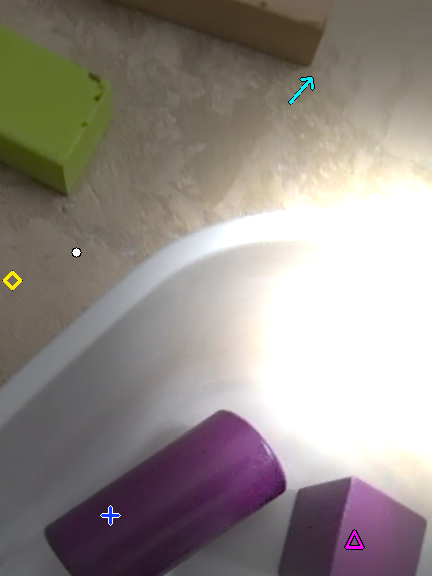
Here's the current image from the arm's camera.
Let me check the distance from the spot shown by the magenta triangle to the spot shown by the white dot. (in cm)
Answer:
12.1
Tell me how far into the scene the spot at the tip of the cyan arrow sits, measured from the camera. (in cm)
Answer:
23.0
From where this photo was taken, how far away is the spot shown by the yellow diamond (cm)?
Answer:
18.8
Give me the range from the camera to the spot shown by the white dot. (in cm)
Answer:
19.5
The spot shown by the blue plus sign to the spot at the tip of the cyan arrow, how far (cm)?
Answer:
16.2
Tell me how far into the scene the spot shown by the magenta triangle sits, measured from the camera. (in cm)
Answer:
13.7
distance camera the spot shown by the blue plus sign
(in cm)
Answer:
13.3
